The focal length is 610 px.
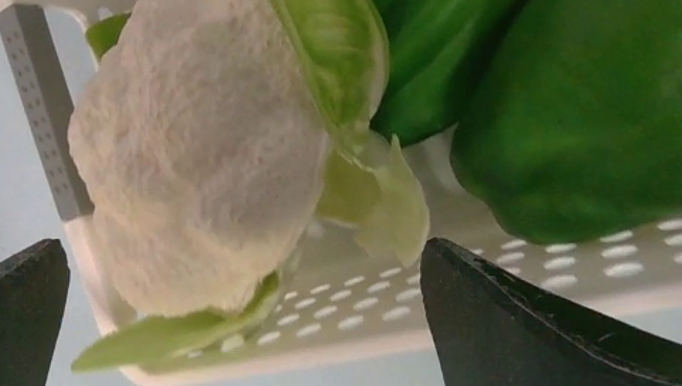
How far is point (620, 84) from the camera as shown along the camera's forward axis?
15.0 centimetres

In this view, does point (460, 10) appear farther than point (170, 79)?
Yes

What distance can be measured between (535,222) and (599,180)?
0.024 metres

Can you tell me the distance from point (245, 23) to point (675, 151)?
106 millimetres

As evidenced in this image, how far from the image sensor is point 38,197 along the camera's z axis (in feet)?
1.040

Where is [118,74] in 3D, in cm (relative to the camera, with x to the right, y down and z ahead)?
(-6.3, -3.4, 16.5)

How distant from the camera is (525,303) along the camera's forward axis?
109mm

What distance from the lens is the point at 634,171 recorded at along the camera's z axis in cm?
15.8

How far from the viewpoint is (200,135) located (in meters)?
0.149

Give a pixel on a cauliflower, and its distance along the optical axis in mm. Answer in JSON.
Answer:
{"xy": [193, 154], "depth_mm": 150}

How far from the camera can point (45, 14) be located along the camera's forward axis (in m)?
0.221

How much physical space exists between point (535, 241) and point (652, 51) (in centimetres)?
6.2

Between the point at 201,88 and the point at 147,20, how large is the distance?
36mm

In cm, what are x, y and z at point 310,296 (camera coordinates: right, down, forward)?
(-1.2, 3.9, 23.4)

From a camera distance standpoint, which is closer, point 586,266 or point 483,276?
point 483,276

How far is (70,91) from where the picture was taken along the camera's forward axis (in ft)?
0.726

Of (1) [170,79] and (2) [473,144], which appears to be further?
(2) [473,144]

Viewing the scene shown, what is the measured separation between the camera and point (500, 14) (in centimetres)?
17.7

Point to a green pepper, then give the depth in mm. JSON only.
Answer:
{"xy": [631, 98], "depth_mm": 150}
